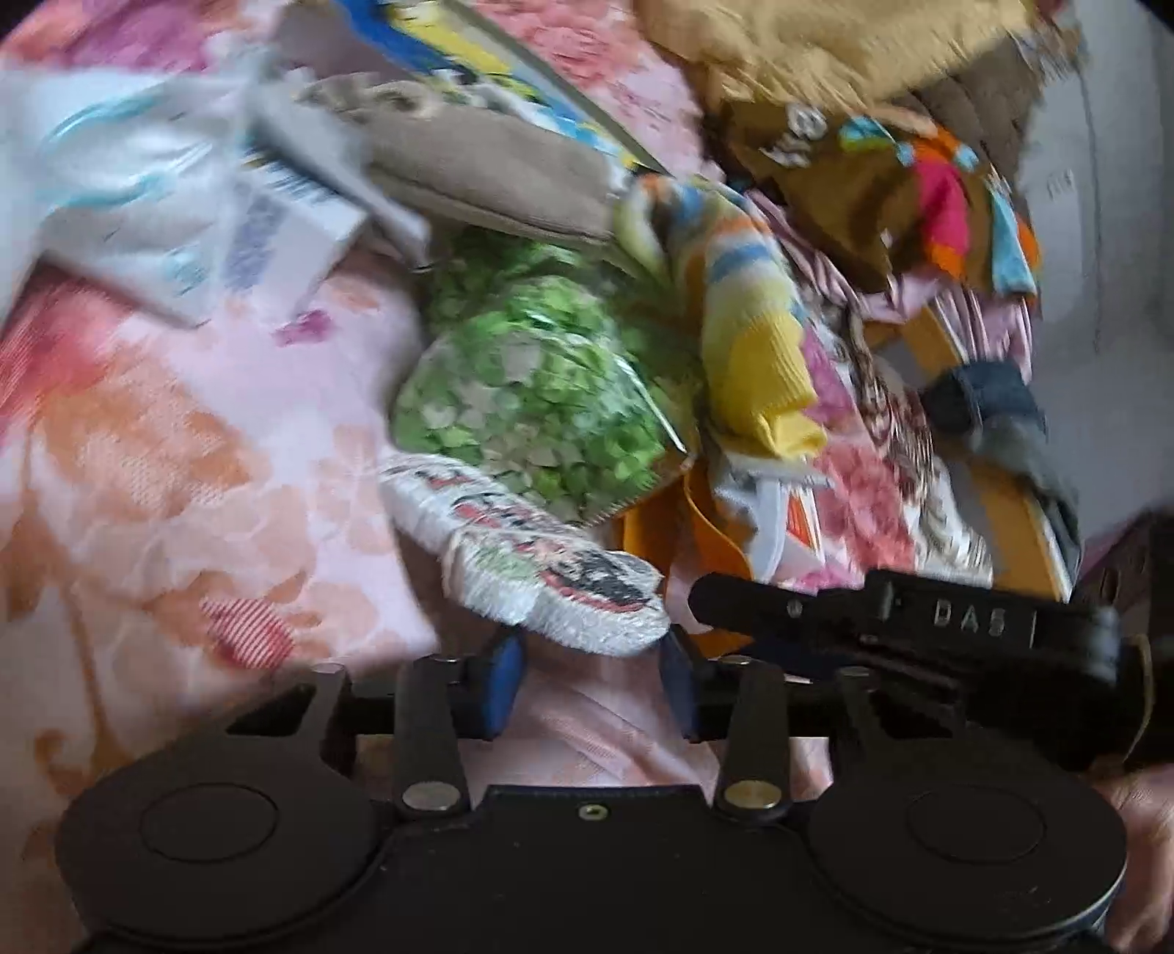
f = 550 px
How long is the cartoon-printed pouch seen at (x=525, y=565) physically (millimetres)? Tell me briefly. around 84 millimeters
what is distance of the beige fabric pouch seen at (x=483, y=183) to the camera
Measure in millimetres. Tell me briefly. Estimated at 156 millimeters.
